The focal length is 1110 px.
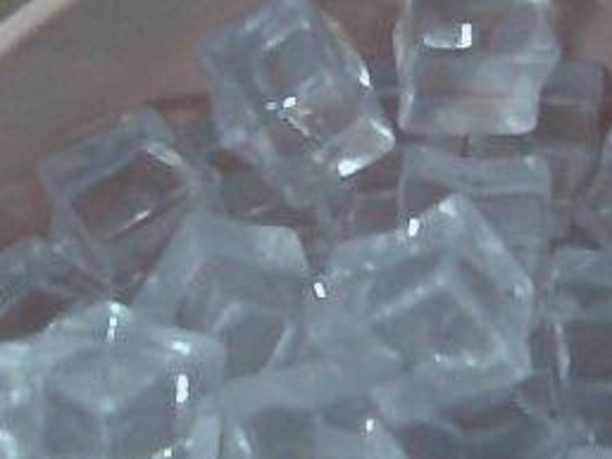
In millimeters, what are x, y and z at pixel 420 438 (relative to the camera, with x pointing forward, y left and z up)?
(166, -17, -31)

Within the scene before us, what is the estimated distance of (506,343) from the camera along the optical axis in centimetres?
16.3

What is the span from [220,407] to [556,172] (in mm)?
71

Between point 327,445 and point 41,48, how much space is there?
6.8 cm

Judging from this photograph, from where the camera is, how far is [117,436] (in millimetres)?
153

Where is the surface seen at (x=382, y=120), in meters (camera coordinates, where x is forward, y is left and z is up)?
(0.176, -0.012, 0.017)

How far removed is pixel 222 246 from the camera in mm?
168

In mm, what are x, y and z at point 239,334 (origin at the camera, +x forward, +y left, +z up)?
(164, 10, -15)

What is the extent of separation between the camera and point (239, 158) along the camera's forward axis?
0.17 metres

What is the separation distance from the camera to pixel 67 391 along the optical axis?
152 mm

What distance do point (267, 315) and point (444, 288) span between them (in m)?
0.03

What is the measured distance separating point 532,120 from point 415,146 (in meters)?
0.02

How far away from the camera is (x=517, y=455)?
16.8 cm

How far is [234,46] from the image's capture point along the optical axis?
0.17 meters

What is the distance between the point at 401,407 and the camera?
16.4cm

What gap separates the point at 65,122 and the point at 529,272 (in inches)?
2.93

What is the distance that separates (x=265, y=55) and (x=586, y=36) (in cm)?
5.4

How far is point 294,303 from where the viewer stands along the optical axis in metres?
0.17
